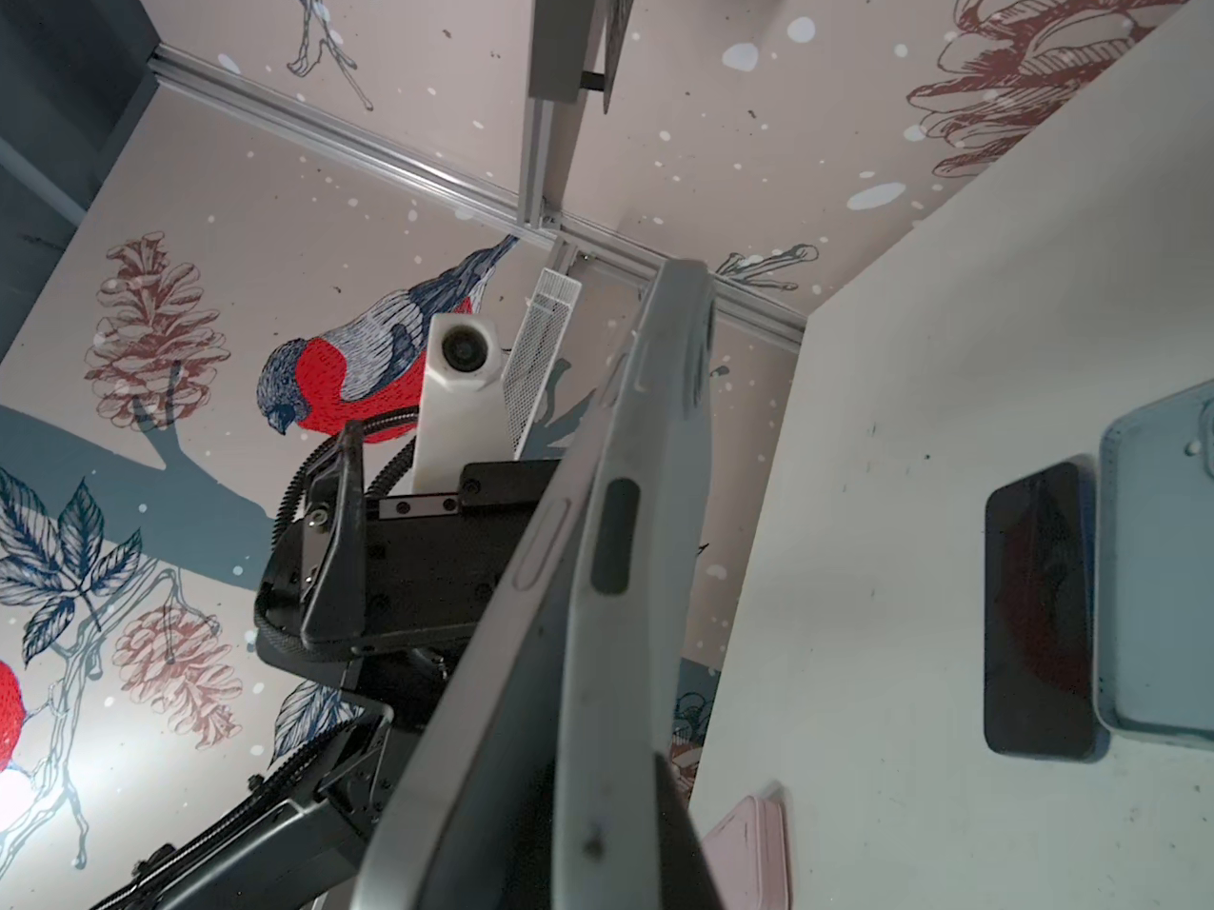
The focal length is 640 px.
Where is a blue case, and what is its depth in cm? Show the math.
Position in the image: (1185, 591)
Edge pixels: (1182, 393), (1188, 743)
Span in pixels = √((1188 - 1182)² + (743 - 393)²) = 350 px
True span ≈ 15.4 cm
Distance from the camera = focal length × true span / span in pixels = 640 × 15.4 / 350 = 28.2 cm
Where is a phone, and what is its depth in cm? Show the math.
Position in the image: (1040, 659)
Edge pixels: (984, 614), (1090, 610)
Span in pixels = √((1090 - 984)² + (614 - 610)²) = 106 px
True span ≈ 5.9 cm
Distance from the camera = focal length × true span / span in pixels = 640 × 5.9 / 106 = 35.6 cm
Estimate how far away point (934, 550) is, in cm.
46.6
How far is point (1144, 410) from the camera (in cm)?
33.9
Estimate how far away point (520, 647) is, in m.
0.090
